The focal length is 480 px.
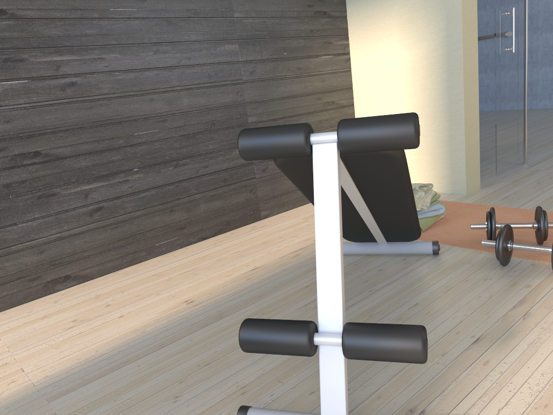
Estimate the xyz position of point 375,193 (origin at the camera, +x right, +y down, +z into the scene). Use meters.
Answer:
(0.31, -0.04, 1.52)

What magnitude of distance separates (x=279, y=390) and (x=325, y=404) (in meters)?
0.27

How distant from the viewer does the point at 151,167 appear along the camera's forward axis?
2.61m

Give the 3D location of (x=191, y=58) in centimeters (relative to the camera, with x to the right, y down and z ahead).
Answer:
(-48, -84, 270)

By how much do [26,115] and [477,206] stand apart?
2474 millimetres

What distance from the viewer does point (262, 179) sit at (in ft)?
10.3

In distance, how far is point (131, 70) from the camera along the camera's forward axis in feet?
8.14

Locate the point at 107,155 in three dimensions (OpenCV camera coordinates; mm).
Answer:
(-863, -263, 2441)

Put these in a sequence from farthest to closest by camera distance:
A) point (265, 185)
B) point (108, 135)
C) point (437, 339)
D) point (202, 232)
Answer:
point (265, 185) > point (202, 232) > point (108, 135) > point (437, 339)

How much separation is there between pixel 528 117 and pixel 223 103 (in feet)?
17.7

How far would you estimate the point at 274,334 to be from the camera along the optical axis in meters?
1.13

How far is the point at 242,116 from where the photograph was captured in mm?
2974

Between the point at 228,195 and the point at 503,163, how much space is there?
2080 mm

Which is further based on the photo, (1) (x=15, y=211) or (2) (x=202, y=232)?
(2) (x=202, y=232)

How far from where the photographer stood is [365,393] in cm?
132

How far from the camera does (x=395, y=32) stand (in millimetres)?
3249

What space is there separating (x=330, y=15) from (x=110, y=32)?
1641mm

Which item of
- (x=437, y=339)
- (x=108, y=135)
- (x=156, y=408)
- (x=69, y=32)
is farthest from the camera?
(x=108, y=135)

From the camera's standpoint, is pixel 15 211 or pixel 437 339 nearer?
pixel 437 339

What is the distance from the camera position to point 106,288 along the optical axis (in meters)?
2.31

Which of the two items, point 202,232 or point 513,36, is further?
point 513,36

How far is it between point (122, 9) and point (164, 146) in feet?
2.35

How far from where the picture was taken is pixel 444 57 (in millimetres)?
3037
